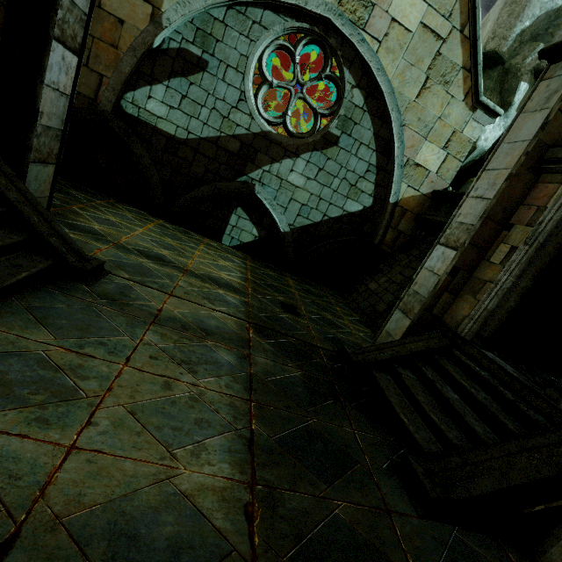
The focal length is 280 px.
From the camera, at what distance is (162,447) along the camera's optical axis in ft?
7.59

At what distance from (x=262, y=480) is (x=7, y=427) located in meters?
1.95

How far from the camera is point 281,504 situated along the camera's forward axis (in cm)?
232

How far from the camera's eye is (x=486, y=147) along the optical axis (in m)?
13.5

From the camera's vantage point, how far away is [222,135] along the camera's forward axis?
8164mm

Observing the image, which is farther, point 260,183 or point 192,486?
point 260,183

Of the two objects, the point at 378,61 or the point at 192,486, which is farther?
the point at 378,61

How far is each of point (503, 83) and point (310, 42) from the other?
34.8 ft

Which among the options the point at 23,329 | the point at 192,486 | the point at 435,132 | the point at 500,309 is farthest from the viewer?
the point at 435,132

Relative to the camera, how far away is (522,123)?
5242 mm

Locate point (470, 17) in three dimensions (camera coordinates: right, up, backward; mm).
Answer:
(5232, 7296, -7770)

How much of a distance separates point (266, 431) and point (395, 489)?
60.1 inches

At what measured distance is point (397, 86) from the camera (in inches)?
322

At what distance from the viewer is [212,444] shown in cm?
254

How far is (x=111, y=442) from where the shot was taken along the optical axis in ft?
7.14

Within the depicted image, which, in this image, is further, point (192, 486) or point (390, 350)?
point (390, 350)

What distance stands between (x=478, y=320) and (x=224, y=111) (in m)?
8.11

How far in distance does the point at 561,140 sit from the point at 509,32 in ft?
38.6

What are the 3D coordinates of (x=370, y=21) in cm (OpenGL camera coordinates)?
(240, 700, -758)

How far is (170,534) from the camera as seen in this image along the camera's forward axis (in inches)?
71.9

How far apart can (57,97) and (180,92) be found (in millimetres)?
4358

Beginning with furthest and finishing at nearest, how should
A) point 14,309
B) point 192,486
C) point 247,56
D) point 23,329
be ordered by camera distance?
point 247,56
point 14,309
point 23,329
point 192,486

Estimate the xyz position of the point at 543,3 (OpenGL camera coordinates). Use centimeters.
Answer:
(1096, 1162, -1175)
